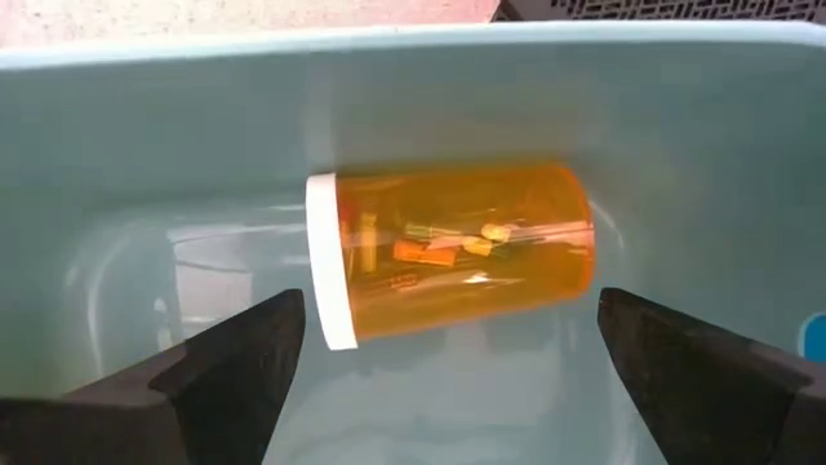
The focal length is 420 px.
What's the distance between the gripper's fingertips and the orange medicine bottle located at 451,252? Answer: Roughly 17 millimeters.
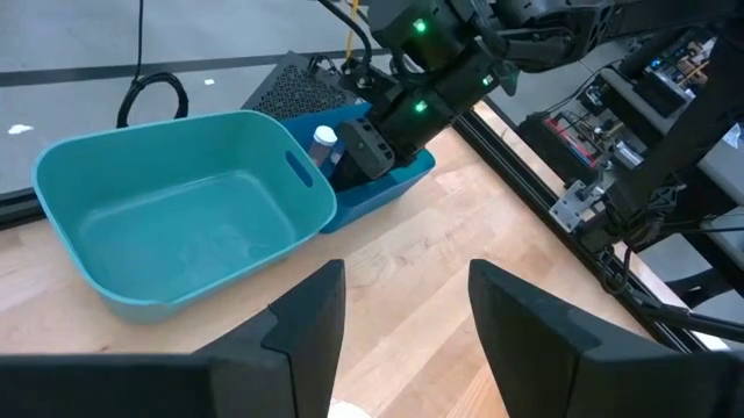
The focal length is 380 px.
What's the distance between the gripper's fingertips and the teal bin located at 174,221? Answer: Roughly 315 millimeters.
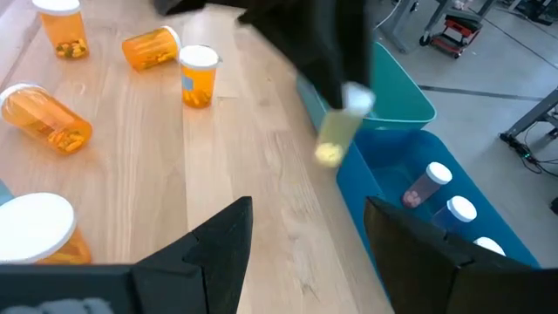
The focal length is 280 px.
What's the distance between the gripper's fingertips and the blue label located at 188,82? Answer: Roughly 282 millimeters.
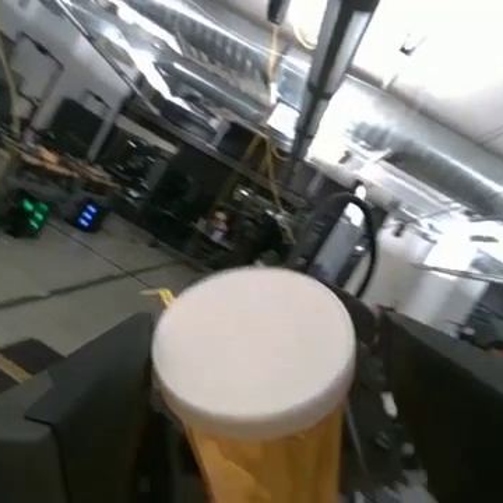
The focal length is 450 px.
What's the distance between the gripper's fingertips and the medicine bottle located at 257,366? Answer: Roughly 21 millimeters.
